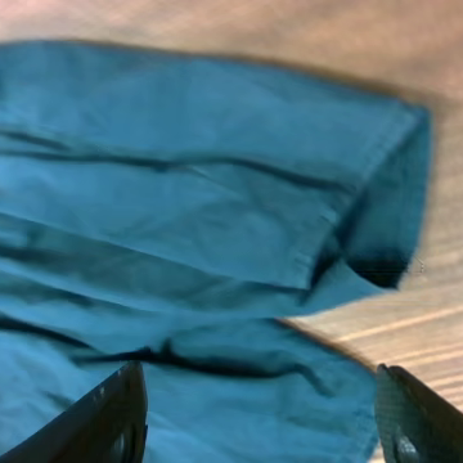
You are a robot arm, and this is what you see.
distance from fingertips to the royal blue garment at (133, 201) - 25.8 cm
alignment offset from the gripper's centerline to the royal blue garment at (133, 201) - left by 10.8 cm, down by 4.2 cm
